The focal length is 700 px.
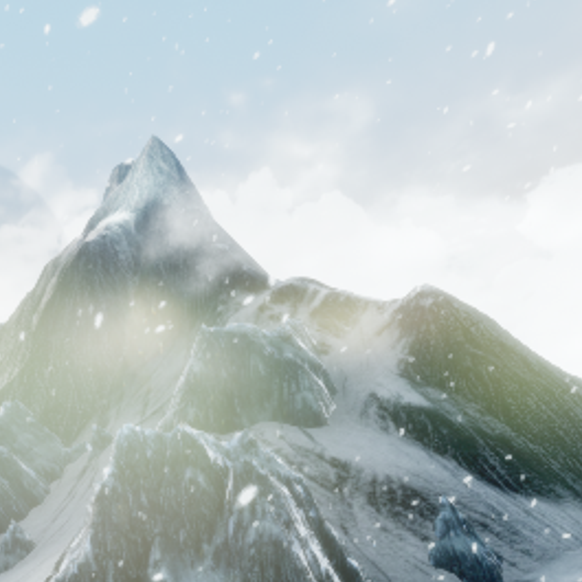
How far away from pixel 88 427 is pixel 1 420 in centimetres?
415

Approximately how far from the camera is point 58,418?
3486 centimetres

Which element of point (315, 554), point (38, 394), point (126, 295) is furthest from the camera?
point (126, 295)

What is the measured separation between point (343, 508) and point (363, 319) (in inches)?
569

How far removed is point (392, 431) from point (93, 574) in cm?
1136

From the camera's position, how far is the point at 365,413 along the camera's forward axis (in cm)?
2340

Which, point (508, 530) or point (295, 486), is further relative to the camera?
point (508, 530)

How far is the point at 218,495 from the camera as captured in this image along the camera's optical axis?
16.1m

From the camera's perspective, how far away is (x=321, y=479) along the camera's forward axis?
64.8 ft

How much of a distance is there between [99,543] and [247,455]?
4.56m

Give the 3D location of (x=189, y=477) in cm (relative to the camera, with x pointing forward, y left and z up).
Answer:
(1639, 245, -456)

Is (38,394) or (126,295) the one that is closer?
(38,394)

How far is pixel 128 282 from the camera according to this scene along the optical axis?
43.4m

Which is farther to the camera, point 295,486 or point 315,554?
point 295,486

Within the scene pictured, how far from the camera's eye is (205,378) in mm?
23827

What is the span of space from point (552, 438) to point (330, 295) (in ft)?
46.2

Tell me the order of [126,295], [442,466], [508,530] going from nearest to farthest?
[508,530] < [442,466] < [126,295]

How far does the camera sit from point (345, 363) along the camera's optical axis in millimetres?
28068

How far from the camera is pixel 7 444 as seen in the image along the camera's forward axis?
1238 inches

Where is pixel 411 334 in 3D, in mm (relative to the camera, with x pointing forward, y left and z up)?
(27540, -4582, -1896)

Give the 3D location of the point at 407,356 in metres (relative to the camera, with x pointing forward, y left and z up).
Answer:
(26.51, -4.26, -2.65)

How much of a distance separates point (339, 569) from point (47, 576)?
815 cm

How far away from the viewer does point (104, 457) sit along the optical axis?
1175 inches
